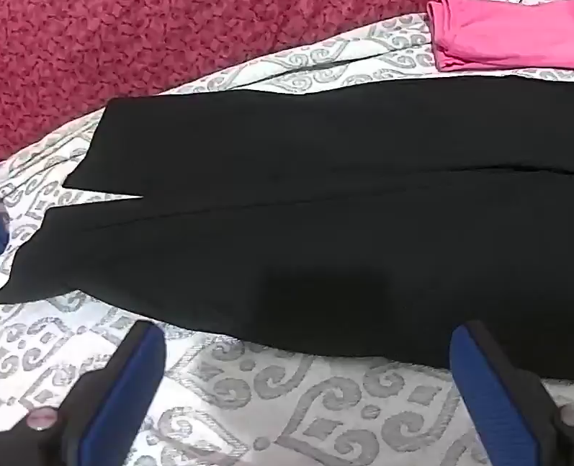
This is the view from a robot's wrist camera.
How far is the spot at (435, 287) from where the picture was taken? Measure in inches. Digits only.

10.8

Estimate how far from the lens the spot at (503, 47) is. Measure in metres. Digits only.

0.482

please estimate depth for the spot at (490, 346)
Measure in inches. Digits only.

3.8

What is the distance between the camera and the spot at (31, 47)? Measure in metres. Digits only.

0.485

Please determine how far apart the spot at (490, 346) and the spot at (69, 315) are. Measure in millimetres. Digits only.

346

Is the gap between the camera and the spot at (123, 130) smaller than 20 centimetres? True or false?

False.

